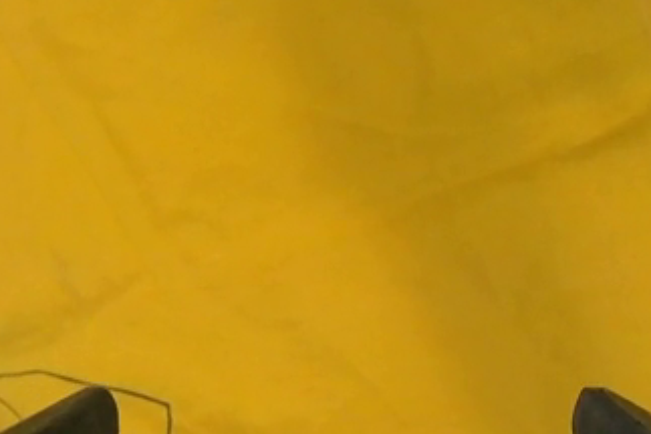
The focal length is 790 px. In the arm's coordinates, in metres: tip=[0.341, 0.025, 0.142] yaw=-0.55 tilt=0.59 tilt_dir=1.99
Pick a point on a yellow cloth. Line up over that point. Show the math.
Yellow cloth: pixel (347, 132)
Going straight down, the gripper lands at: (544, 172)
Offset right in the picture ≈ -0.069 m
Offset up in the picture ≈ 0.000 m
Picture right, in the arm's axes = (cos(yaw), sin(yaw)) = (cos(-0.55), sin(-0.55)) = (0.853, -0.523)
Picture up, in the arm's axes = (-sin(yaw), cos(yaw)) = (0.523, 0.853)
Move = offset right × picture right + offset up × picture up = -0.069 × (0.853, -0.523) + 0.000 × (0.523, 0.853) = (-0.059, 0.036) m
New position = tip + move = (0.341, 0.025) + (-0.059, 0.036) = (0.282, 0.061) m
Distance to move = √((-0.059)² + 0.036²) = 0.069 m
Lined up before the move (within 0.02 m)? 0.069 ≥ 0.02, so no
